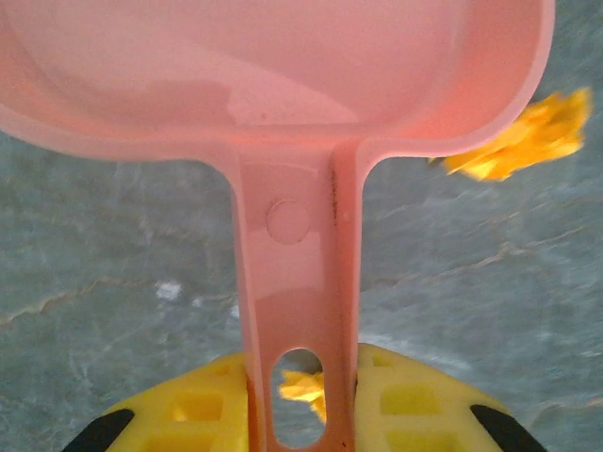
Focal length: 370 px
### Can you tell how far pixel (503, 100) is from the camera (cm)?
8.9 centimeters

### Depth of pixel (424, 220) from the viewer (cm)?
17.5 centimeters

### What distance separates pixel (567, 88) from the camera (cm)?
16.3 centimeters

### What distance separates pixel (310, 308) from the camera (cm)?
8.2 centimeters

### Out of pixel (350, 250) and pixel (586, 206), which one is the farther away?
pixel (586, 206)

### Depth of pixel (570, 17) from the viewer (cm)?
15.7 centimeters

